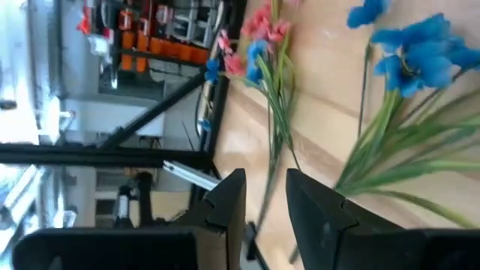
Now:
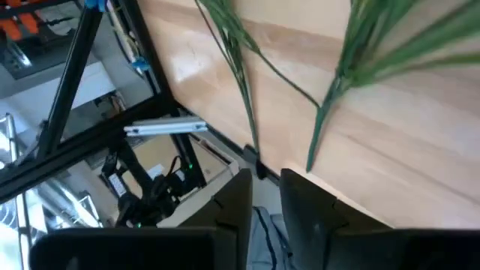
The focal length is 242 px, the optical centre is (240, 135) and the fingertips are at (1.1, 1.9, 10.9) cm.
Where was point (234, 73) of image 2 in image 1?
[269, 159]
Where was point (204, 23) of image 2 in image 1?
[267, 120]
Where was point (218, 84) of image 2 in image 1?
[254, 164]
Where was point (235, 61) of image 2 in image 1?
[275, 151]
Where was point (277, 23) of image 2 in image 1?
[313, 141]
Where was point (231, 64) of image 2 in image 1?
[271, 153]
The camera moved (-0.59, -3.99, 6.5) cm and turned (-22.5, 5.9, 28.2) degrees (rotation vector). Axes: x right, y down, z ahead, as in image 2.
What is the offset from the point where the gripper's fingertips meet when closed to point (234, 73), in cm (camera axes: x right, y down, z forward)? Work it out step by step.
Same point in image 1: (269, 159)
Lens distortion: small
With the camera's turn undone = (269, 159) rotated by (22.5, -5.9, -28.2) degrees = (230, 54)
Parallax in y = 54 - 73 = -19 px
Pixels from centre = 54 - 135 = -81 px
Depth = (focal length * move down - pixels from centre * move ahead) / parallax = (242 * (-3.99) - (-81) * 6.5) / (-19) = (-965.58 - (-526.5)) / (-19) = -439.08 / (-19) = 23.1 cm
Right of the camera = (x - centre x) * depth / focal length = (234 - 240) * 23.1 / 242 = -0.6 cm
Down from the camera = (y - centre y) * depth / focal length = (73 - 135) * 23.1 / 242 = -5.9 cm
From the fingertips = (right, down, depth) - fingertips = (-0.6, -5.9, 23.1) - (1.1, 1.9, 10.9) = (-1.7, -7.8, 12.2) cm
Is that point where the fingertips would close? no
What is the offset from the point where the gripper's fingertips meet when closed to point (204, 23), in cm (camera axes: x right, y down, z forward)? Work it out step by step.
Same point in image 1: (267, 120)
Lens distortion: small
With the camera's turn undone = (267, 120) rotated by (22.5, -5.9, -28.2) degrees = (208, 15)
Parallax in y = 15 - 23 = -8 px, too small to triangulate
Depth by eye: about 24.8 cm
Right of the camera: about -3.8 cm
Down from the camera: about -11.6 cm
From the fingertips = (right, down, depth) - fingertips = (-3.8, -11.6, 24.8) - (1.1, 1.9, 10.9) = (-4.9, -13.5, 13.9) cm
Is that point where the fingertips would close? no
